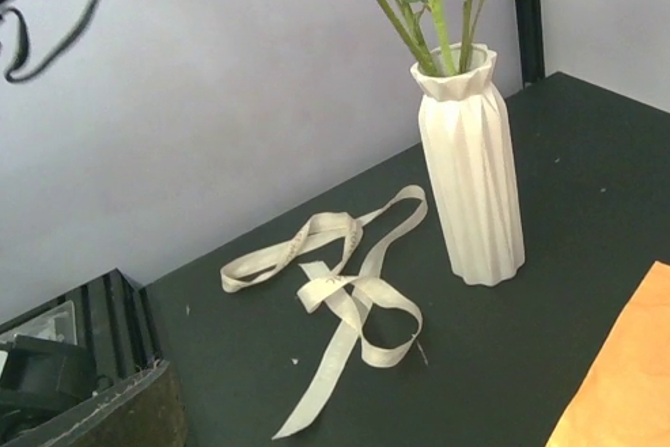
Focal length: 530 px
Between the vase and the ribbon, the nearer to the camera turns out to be the vase.
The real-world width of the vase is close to 0.078 m.
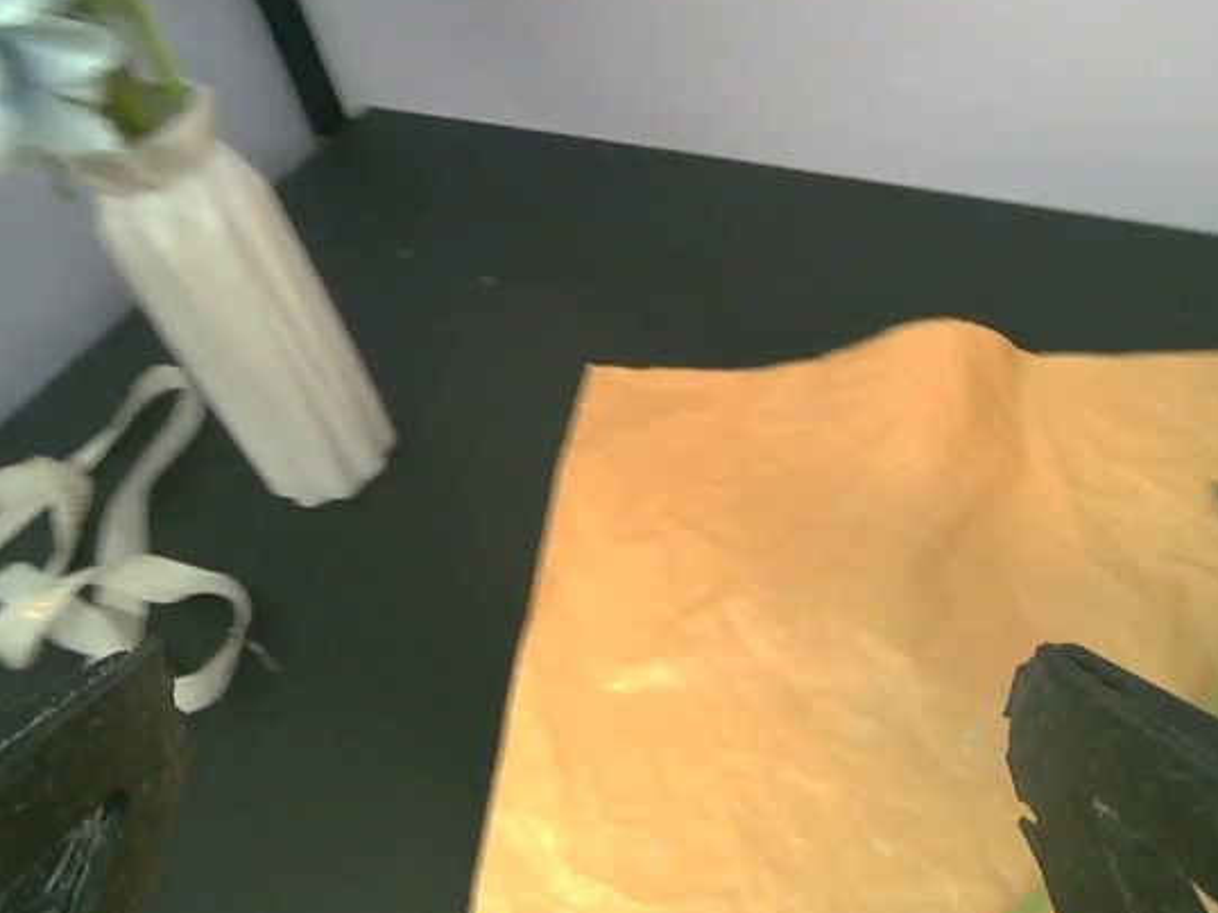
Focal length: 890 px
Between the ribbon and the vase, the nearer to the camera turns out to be the vase.
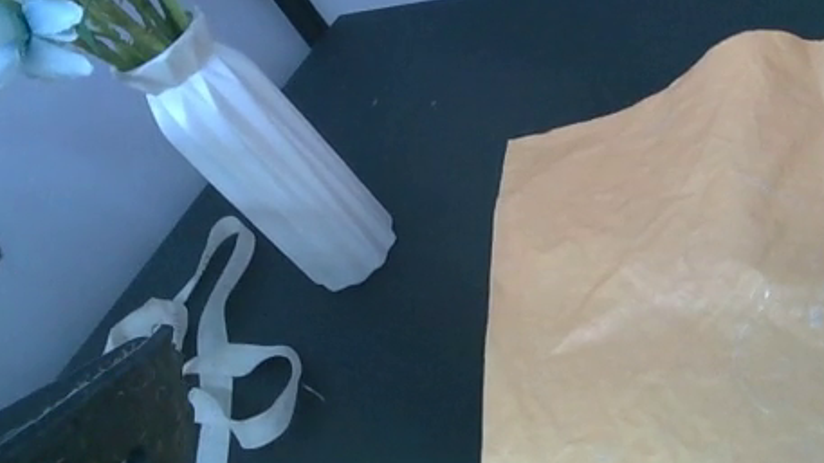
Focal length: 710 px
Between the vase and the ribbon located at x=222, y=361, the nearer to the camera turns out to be the vase.
